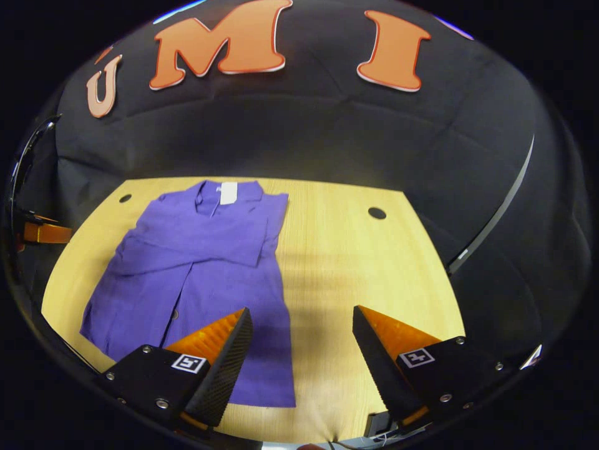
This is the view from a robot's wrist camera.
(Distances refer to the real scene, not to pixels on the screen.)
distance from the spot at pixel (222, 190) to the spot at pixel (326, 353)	522 millimeters
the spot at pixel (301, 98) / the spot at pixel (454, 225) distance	695 millimeters
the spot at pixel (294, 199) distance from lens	555 millimeters
